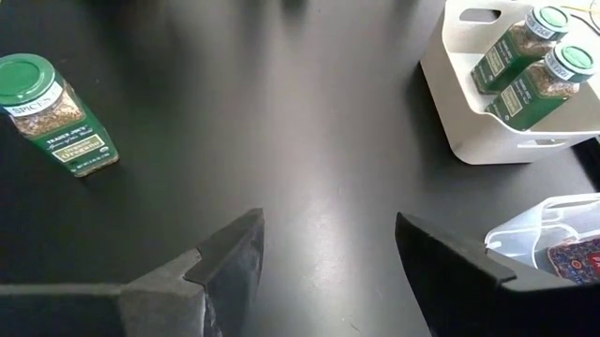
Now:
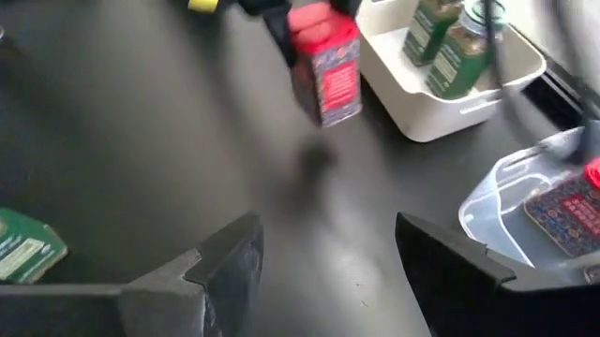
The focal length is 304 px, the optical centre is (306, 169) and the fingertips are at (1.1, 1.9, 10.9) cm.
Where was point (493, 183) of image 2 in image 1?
[536, 220]
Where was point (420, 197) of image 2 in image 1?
[445, 215]
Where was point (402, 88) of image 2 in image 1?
[469, 106]
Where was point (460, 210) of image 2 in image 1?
[488, 235]
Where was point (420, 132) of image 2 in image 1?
[469, 153]
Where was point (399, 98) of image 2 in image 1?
[461, 115]
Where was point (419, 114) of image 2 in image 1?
[477, 135]
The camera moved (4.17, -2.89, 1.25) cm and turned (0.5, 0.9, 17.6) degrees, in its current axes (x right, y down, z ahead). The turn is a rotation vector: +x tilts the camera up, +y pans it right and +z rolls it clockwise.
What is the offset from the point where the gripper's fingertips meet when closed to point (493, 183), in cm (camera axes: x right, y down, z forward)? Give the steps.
In image 1: (536, 220)
Lens distortion: small
Without the rotation = (536, 220) rotated by (-0.5, -0.9, -17.6) degrees = (534, 152)
Parallax in x = 534 - 493 = 41 px
Pixels from centre = 534 - 306 = 228 px
Depth = (focal length * move right - pixels from centre * move ahead) / parallax = (304 * 4.17 - 228 * 1.25) / 41 = (1267.68 - 285) / 41 = 982.68 / 41 = 24.0 cm
Right of the camera ~ 14.9 cm
Down from the camera ~ 1.2 cm
From the fingertips = (right, down, depth) - fingertips = (14.9, 1.2, 24.0) - (1.1, 1.9, 10.9) = (13.8, -0.7, 13.1) cm
Between the fingers? no
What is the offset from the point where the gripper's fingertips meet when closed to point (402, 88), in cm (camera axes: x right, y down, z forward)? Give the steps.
In image 1: (469, 106)
Lens distortion: small
Without the rotation = (469, 106) rotated by (-0.5, -0.9, -17.6) degrees = (437, 64)
Parallax in x = 437 - 402 = 35 px
Pixels from centre = 437 - 306 = 131 px
Depth = (focal length * move right - pixels from centre * move ahead) / parallax = (304 * 4.17 - 131 * 1.25) / 35 = (1267.68 - 163.75) / 35 = 1103.93 / 35 = 31.5 cm
Right of the camera = (x - centre x) * depth / focal length = (402 - 306) * 31.5 / 304 = 9.9 cm
Down from the camera = (y - centre y) * depth / focal length = (88 - 169) * 31.5 / 304 = -8.4 cm
From the fingertips = (right, down, depth) - fingertips = (9.9, -8.4, 31.5) - (1.1, 1.9, 10.9) = (8.8, -10.3, 20.6) cm
Between the fingers? no
